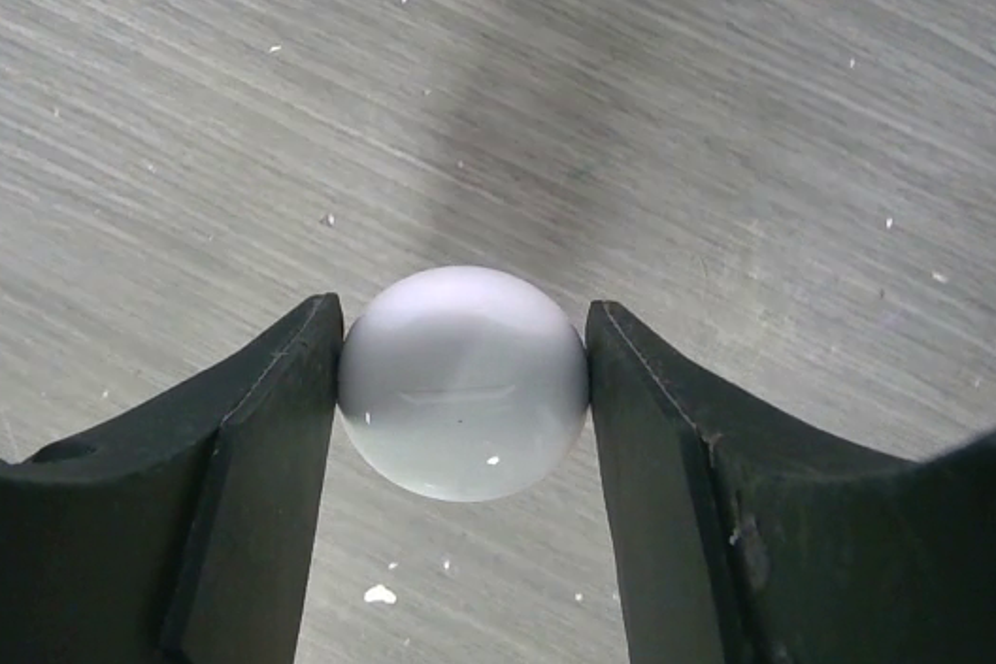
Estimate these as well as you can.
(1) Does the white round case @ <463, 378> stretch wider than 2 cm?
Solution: yep
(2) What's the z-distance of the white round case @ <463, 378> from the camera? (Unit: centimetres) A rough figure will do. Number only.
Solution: 13
